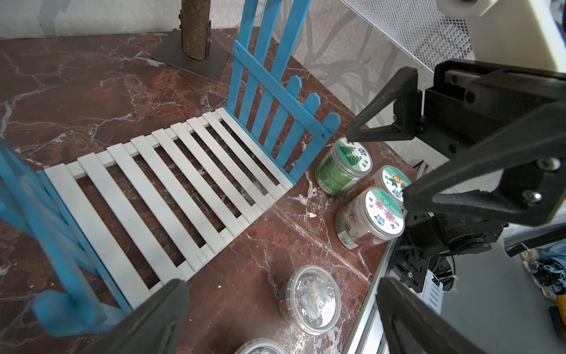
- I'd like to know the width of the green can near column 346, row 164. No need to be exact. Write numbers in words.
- Seven centimetres.
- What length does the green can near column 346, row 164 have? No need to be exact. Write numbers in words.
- Twelve centimetres.
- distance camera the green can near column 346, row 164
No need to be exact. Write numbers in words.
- Thirty-six centimetres.
